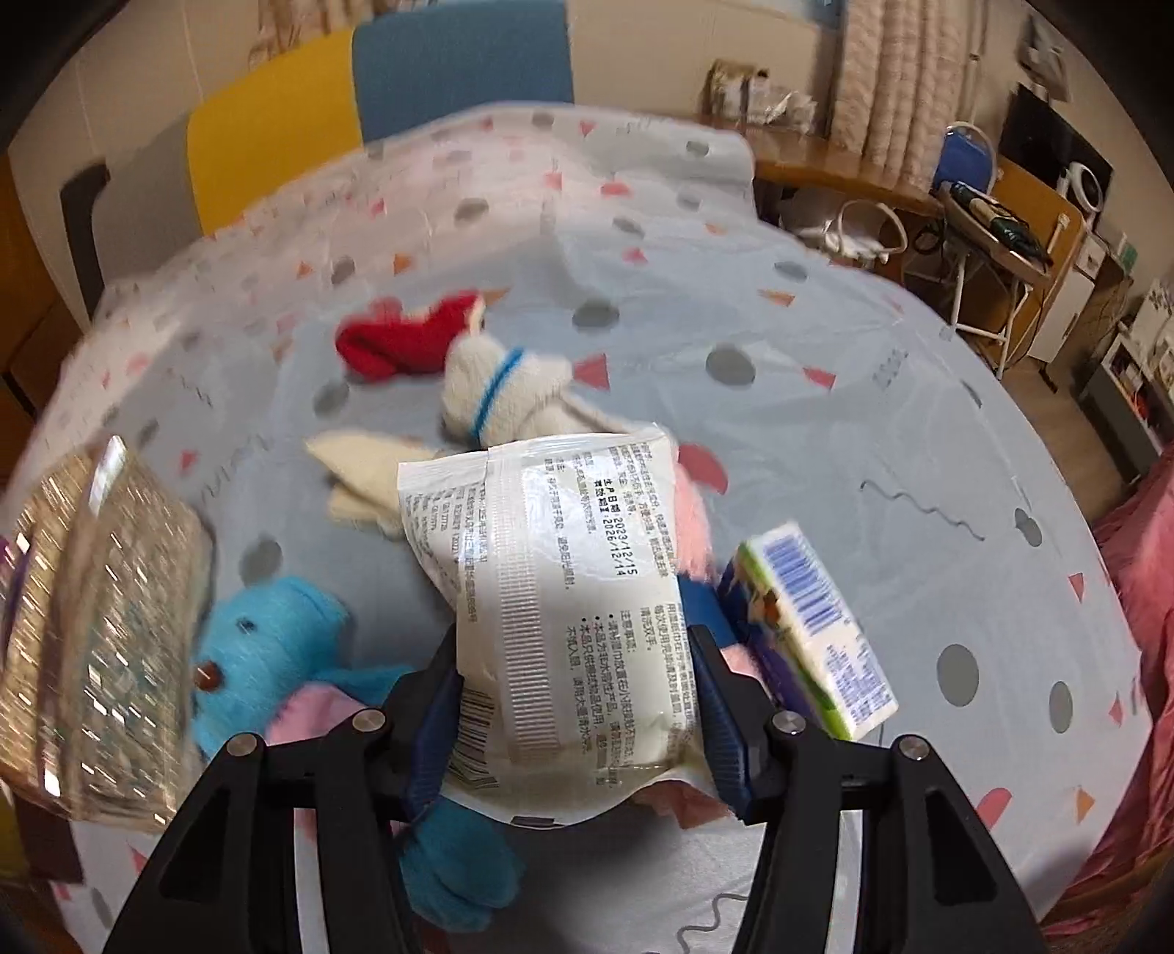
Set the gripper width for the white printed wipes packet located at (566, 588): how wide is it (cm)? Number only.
5.1
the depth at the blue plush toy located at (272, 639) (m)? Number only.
0.122
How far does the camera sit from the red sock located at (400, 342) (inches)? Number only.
9.0
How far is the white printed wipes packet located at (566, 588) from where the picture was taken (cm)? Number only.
10.0
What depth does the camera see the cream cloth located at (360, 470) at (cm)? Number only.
18.2
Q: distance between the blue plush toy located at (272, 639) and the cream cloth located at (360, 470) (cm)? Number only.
8.6
